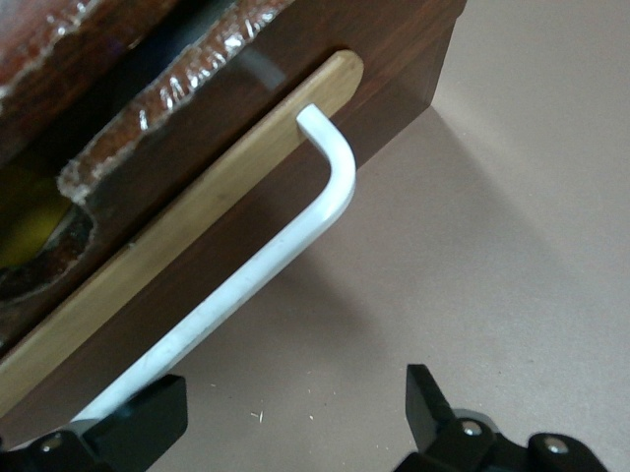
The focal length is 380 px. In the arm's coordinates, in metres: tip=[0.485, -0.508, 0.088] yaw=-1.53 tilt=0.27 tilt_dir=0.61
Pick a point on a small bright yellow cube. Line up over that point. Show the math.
Small bright yellow cube: pixel (29, 235)
Where the gripper would land: (325, 350)
Error right in the picture ≈ -0.057 m
Error up in the picture ≈ 0.055 m
Picture right, in the arm's axes = (cos(yaw), sin(yaw)) = (cos(-1.53), sin(-1.53)) = (0.041, -0.999)
Picture up, in the arm's axes = (-sin(yaw), cos(yaw)) = (0.999, 0.041)
Move = error right × picture right + error up × picture up = -0.057 × (0.041, -0.999) + 0.055 × (0.999, 0.041) = (0.053, 0.059) m
Target = tip + move = (0.485, -0.508) + (0.053, 0.059) = (0.538, -0.449) m
Length of the move = √(0.053² + 0.059²) = 0.079 m
Lined up already (within 0.02 m)? 0.079 ≥ 0.02, so no
